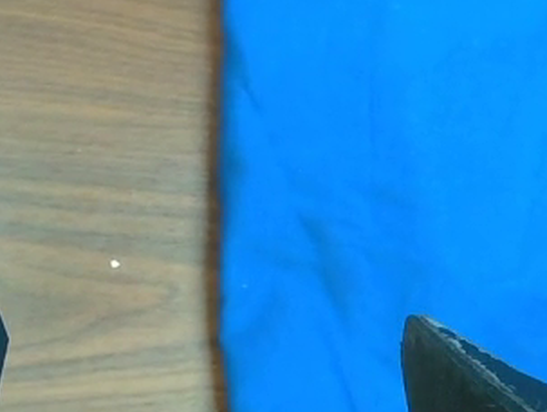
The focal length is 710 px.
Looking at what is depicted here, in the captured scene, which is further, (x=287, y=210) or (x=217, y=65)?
(x=217, y=65)

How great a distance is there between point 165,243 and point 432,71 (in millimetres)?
161

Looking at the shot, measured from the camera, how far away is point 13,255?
0.34 meters

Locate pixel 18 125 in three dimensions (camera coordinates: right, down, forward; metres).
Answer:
(-0.128, -0.040, 0.348)

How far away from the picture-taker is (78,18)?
1.197 ft

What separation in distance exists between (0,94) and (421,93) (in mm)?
212

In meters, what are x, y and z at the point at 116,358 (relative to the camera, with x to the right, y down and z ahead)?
(-0.078, 0.076, 0.344)

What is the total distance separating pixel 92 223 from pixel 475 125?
0.20 metres

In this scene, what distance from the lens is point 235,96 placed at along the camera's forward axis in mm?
349

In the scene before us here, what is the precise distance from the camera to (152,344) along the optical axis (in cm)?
35.0

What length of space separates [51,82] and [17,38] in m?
0.03

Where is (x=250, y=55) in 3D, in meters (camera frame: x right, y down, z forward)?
(-0.012, -0.074, 0.347)

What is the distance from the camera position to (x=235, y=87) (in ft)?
1.15

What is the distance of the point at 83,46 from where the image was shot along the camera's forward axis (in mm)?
363

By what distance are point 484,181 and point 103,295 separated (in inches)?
7.87

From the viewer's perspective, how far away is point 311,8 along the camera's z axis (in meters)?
0.35

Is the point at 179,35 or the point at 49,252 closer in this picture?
the point at 49,252

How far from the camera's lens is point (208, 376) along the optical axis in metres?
0.35

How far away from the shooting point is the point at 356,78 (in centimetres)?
35.2

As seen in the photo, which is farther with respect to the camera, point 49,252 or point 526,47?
point 526,47

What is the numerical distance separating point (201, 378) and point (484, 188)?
17.2 cm
